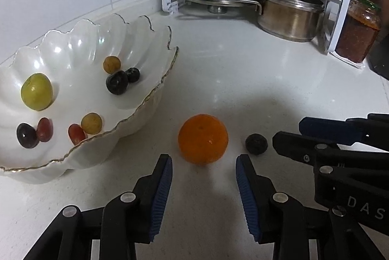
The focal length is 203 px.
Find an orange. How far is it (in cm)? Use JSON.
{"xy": [203, 139], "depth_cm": 17.1}
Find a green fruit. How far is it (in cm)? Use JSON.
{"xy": [37, 92], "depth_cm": 18.9}
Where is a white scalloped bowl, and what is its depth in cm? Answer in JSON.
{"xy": [140, 38], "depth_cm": 26.5}
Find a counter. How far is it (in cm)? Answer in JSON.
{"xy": [272, 82], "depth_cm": 28.3}
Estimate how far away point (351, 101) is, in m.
0.261
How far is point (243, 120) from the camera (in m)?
0.226
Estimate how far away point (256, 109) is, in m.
0.240
